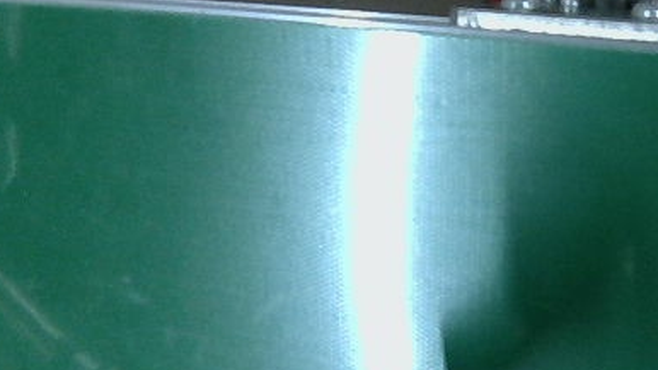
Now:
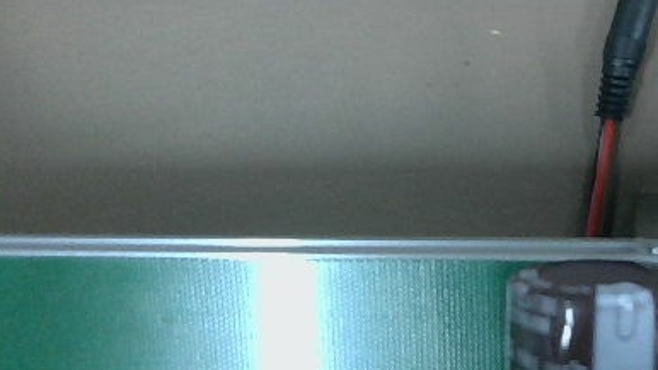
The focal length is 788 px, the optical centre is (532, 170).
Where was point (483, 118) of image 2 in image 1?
out of view
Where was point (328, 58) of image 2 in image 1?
out of view
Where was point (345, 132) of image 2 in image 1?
out of view
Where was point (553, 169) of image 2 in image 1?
out of view
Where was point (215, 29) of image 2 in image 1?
out of view
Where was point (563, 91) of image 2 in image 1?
out of view
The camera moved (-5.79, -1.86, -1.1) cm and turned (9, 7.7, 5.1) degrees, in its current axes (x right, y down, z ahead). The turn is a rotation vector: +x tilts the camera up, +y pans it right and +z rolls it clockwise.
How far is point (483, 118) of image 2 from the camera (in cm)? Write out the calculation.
Same point in image 1: out of view, so can't triangulate
Depth ≈ 22.4 cm
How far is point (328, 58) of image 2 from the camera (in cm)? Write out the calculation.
Same point in image 1: out of view, so can't triangulate
Depth ≈ 22.7 cm
